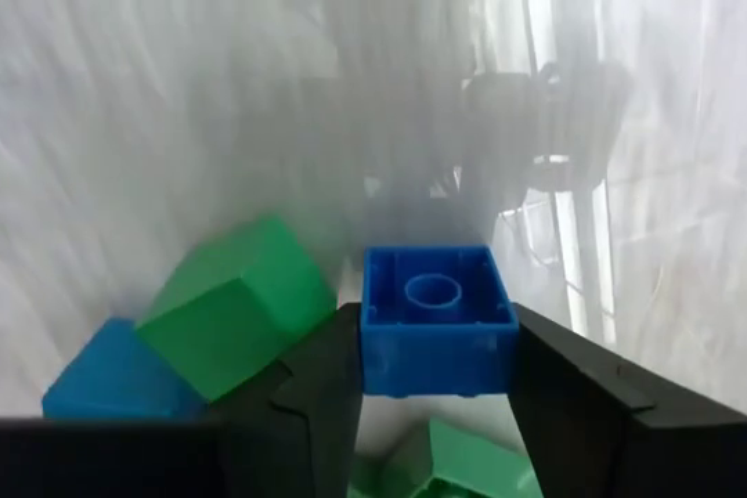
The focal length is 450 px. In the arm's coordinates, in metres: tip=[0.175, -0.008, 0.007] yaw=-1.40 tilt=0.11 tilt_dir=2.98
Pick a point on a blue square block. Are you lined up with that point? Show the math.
Blue square block: pixel (437, 318)
Where the gripper would land: (428, 326)
Gap right in the picture ≈ 0.001 m
Gap up in the picture ≈ 0.011 m
Picture right, in the arm's axes = (cos(yaw), sin(yaw)) = (cos(-1.40), sin(-1.40)) = (0.170, -0.985)
Picture up, in the arm's axes = (-sin(yaw), cos(yaw)) = (0.985, 0.170)
Move = gap right × picture right + gap up × picture up = 0.001 × (0.170, -0.985) + 0.011 × (0.985, 0.170) = (0.011, 0.001) m
Target = tip + move = (0.175, -0.008) + (0.011, 0.001) = (0.186, -0.007) m
Length of the move = √(0.011² + 0.001²) = 0.011 m
Lined up (within 0.02 m)? 0.011 < 0.02, so yes
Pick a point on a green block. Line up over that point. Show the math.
Green block: pixel (238, 321)
Where the gripper would land: (428, 326)
Gap right in the picture ≈ -0.041 m
Gap up in the picture ≈ 0.010 m
Picture right, in the arm's axes = (cos(yaw), sin(yaw)) = (cos(-1.40), sin(-1.40)) = (0.170, -0.985)
Picture up, in the arm's axes = (-sin(yaw), cos(yaw)) = (0.985, 0.170)
Move = gap right × picture right + gap up × picture up = -0.041 × (0.170, -0.985) + 0.010 × (0.985, 0.170) = (0.003, 0.042) m
Target = tip + move = (0.175, -0.008) + (0.003, 0.042) = (0.178, 0.034) m
Length of the move = √(0.003² + 0.042²) = 0.042 m
Lined up before the move (within 0.02 m)? 0.042 ≥ 0.02, so no
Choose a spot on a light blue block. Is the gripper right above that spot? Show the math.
Light blue block: pixel (107, 374)
Where the gripper would land: (428, 326)
Gap right in the picture ≈ -0.079 m
Gap up in the picture ≈ -0.011 m
Picture right, in the arm's axes = (cos(yaw), sin(yaw)) = (cos(-1.40), sin(-1.40)) = (0.170, -0.985)
Picture up, in the arm's axes = (-sin(yaw), cos(yaw)) = (0.985, 0.170)
Move = gap right × picture right + gap up × picture up = -0.079 × (0.170, -0.985) + (-0.011) × (0.985, 0.170) = (-0.024, 0.076) m
Target = tip + move = (0.175, -0.008) + (-0.024, 0.076) = (0.151, 0.068) m
Length of the move = √((-0.024)² + 0.076²) = 0.080 m
Lined up (within 0.02 m)? 0.080 ≥ 0.02, so no
